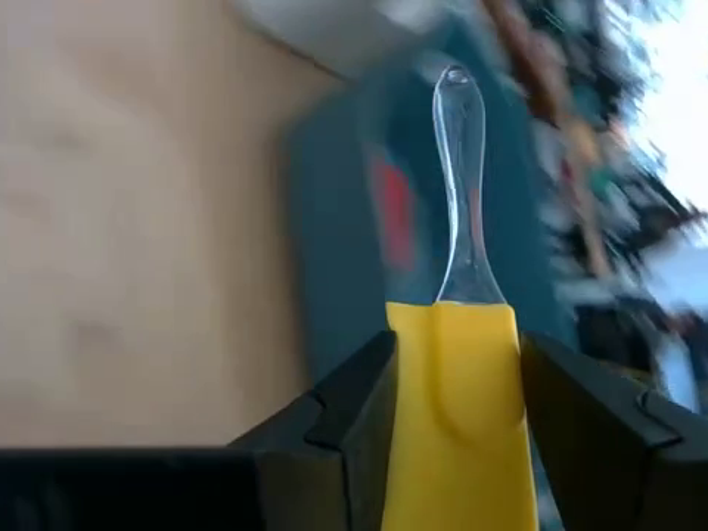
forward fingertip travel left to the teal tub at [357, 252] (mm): 55
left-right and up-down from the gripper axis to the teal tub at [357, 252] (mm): left 29 / up 5
